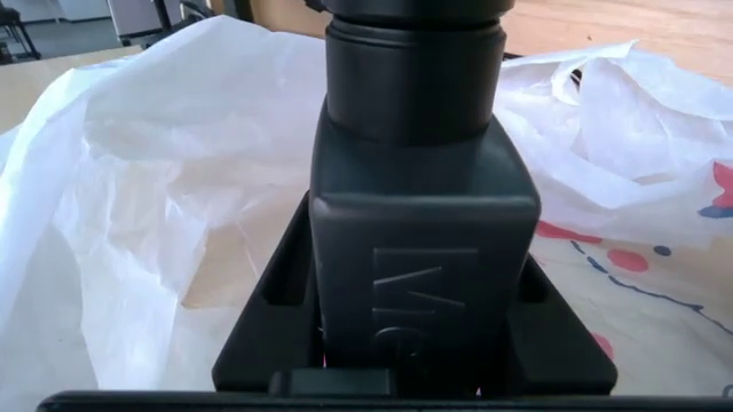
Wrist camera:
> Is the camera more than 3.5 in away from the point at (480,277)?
No
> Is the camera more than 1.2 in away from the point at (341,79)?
Yes
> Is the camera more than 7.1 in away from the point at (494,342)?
No
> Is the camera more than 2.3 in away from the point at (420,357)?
Yes
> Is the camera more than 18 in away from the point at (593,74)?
No
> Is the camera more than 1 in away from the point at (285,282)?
Yes
